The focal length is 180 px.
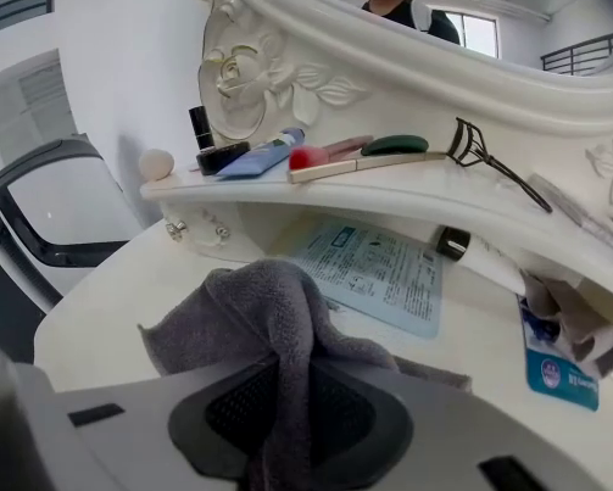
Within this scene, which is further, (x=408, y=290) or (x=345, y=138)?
(x=345, y=138)

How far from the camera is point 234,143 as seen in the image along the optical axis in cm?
22.5

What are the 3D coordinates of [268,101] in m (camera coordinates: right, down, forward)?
(-0.040, -0.165, 0.182)

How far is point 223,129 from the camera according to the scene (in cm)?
22.1

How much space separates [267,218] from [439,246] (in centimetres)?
17.5

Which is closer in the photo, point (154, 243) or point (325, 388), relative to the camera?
point (325, 388)

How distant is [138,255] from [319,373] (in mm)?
318

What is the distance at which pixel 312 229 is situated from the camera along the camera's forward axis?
0.213 meters

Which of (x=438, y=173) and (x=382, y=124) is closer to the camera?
(x=438, y=173)

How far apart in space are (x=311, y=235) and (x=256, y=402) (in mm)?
163

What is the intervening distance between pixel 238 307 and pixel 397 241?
0.165 meters

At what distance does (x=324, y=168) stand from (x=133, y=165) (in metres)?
0.744

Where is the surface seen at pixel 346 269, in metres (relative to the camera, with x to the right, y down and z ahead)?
(0.035, 0.021, 0.157)

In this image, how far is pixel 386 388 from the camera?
0.194ft

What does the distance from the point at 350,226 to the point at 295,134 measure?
113 mm

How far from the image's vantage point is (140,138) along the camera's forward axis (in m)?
0.375

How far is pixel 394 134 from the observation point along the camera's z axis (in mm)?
156

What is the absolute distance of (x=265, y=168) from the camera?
11.2 cm

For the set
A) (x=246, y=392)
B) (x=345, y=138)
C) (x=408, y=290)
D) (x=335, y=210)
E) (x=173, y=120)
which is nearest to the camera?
(x=246, y=392)

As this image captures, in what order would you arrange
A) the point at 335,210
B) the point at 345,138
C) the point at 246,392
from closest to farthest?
1. the point at 246,392
2. the point at 345,138
3. the point at 335,210

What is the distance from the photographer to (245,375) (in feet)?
0.218

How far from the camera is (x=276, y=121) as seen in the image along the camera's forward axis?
0.194 m

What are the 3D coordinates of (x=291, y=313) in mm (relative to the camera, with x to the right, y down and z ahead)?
(-8, 36, 94)
